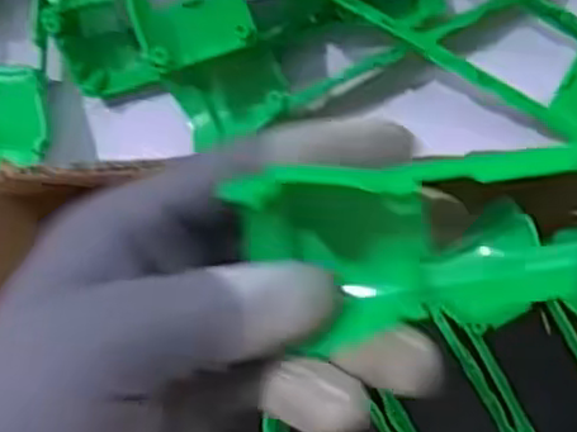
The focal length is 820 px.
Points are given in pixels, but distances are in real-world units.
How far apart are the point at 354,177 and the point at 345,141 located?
0.03m

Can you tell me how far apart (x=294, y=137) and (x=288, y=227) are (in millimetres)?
25

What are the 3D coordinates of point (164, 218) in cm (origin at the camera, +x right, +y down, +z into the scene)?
(-3.0, 0.0, 21.3)

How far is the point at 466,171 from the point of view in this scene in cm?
19.2

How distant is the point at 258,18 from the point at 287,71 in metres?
0.03

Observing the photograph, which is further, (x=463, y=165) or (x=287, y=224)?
(x=287, y=224)

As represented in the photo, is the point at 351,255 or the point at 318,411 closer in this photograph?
the point at 318,411

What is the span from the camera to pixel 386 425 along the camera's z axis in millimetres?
346

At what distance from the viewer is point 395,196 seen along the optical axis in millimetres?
194

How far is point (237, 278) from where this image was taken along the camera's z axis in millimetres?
205

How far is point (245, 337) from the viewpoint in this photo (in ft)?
0.66

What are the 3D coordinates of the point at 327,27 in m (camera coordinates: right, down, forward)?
(0.017, -0.081, 0.351)

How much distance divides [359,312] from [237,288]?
36 millimetres

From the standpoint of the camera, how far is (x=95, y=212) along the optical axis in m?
0.21

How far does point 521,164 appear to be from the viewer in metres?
0.19

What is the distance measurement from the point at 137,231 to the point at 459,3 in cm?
18.8

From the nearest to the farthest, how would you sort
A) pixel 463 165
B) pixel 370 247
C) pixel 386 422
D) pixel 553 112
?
pixel 463 165 → pixel 370 247 → pixel 553 112 → pixel 386 422

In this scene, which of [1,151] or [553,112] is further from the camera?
[1,151]

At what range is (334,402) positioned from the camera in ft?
0.63

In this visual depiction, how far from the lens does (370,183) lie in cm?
19.5

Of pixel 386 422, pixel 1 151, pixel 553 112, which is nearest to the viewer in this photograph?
pixel 553 112

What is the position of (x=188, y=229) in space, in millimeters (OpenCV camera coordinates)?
(-25, 3, 216)

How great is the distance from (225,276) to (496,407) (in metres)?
0.18
